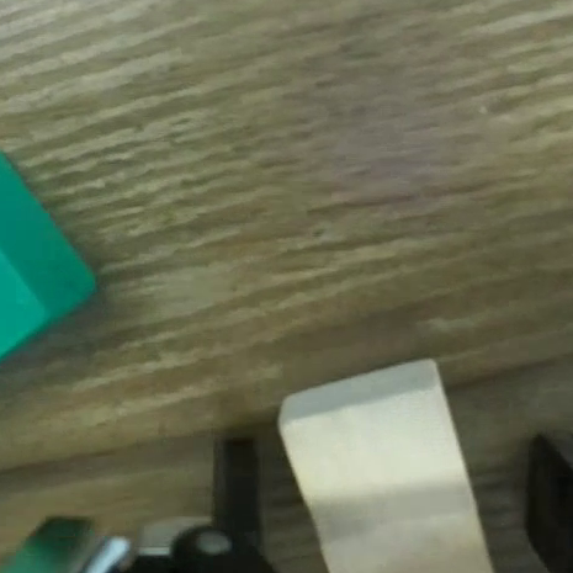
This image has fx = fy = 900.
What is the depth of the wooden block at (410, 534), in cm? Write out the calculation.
Physical span ≈ 2.8 cm
Edge pixels: (323, 559), (479, 515)
Apparent span = √((479 - 323)² + (559 - 515)²) = 162 px
Depth = focal length · physical span / apparent span = 900 · 2.8 / 162 = 15.6 cm
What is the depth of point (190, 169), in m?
0.157
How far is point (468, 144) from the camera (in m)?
0.152
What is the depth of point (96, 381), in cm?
17.1
